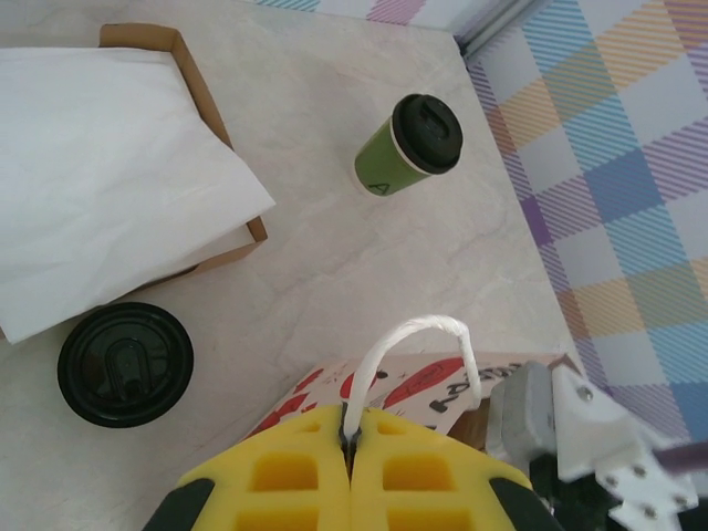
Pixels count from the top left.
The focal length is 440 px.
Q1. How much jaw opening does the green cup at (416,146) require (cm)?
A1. roughly 7.9 centimetres

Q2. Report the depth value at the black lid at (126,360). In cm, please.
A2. roughly 32.9 centimetres

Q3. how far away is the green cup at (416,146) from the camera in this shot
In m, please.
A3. roughly 0.432 metres

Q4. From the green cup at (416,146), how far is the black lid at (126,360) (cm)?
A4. roughly 32.1 centimetres

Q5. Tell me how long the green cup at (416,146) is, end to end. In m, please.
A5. roughly 0.123 metres

